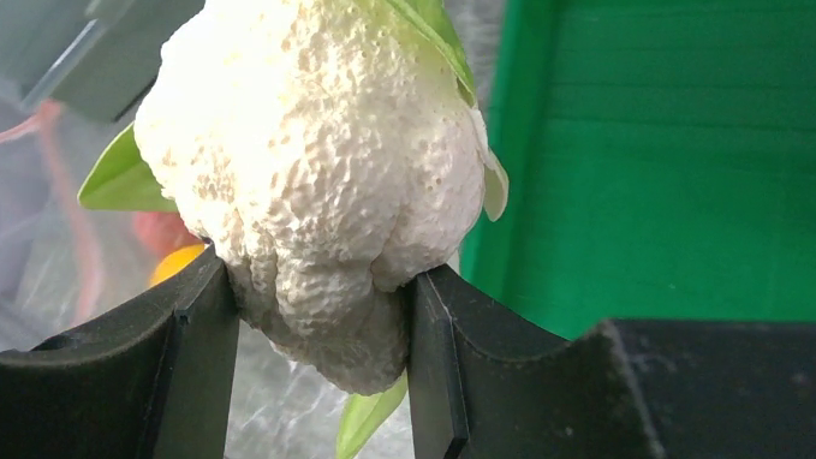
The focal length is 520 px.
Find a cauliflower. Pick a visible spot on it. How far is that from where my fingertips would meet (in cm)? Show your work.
Where the fingertips would meet: at (328, 246), depth ≈ 14.9 cm
Cauliflower: at (319, 159), depth ≈ 9.7 cm
Forward = object depth - fingertip depth = 9.7 - 14.9 = -5.2 cm
Right of the fingertips ≈ 0.0 cm
Down from the fingertips ≈ -2.3 cm
Straight-line distance = √(forward² + right² + down²) = √((-5.2)² + 0.0² + (-2.3)²) = 5.7 cm
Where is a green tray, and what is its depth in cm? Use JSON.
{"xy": [669, 117], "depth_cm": 35.8}
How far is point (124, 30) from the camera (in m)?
0.571
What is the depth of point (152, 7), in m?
0.567
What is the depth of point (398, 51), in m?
0.105
